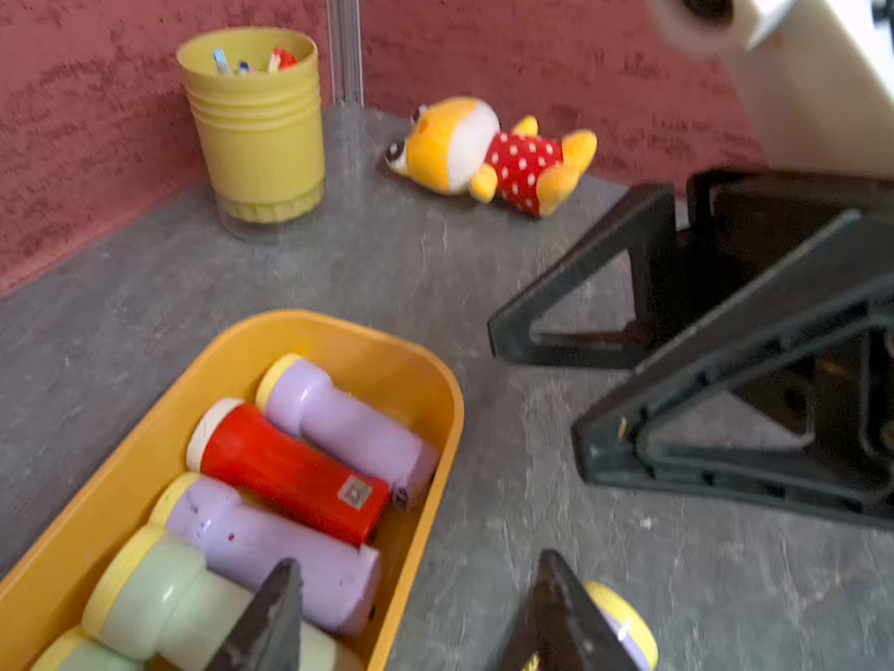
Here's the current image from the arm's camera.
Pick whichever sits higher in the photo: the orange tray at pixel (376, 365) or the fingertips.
the orange tray at pixel (376, 365)
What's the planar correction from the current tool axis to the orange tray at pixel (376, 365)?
left by 2.9cm, down by 10.9cm
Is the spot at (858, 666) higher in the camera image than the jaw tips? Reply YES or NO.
NO
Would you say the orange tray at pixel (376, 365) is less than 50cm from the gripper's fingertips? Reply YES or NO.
YES
